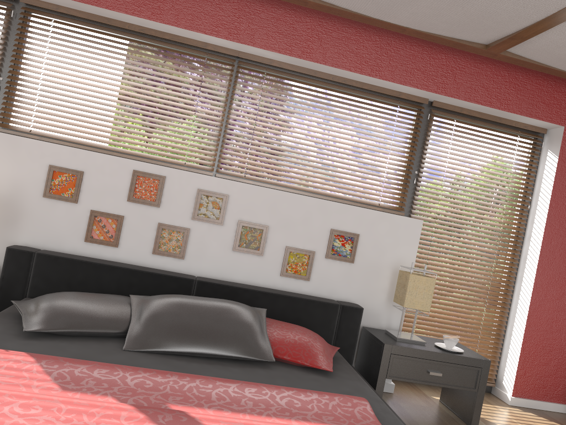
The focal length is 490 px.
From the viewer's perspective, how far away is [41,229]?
9.74 ft

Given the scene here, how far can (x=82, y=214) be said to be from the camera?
3003 mm

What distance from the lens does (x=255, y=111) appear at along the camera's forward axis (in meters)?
3.45

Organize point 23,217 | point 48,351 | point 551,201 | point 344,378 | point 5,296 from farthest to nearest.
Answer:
point 551,201 > point 23,217 > point 5,296 > point 344,378 > point 48,351

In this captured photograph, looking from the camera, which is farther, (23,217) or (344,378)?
(23,217)

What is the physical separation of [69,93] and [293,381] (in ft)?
7.86

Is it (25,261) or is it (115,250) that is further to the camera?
(115,250)

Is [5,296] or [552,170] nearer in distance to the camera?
[5,296]

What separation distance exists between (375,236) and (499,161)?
4.08ft

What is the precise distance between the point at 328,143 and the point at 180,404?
2289 millimetres

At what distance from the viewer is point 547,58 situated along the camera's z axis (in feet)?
10.4

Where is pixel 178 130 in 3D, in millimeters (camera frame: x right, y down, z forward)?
(-718, -559, 3358)

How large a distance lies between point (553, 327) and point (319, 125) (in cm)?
232

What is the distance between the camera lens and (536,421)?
3.37 m

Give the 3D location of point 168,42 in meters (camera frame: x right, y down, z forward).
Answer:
(-0.79, -1.16, 3.36)

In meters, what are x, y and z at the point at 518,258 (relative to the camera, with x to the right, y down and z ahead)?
(1.82, 0.36, 3.79)

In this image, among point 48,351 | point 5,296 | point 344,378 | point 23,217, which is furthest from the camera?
point 23,217

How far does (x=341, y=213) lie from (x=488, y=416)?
1669mm

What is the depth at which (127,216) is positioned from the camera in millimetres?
3048

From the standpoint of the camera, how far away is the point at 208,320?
239 cm

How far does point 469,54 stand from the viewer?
350 centimetres

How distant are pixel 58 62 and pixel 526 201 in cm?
355

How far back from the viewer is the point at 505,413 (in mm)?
3410
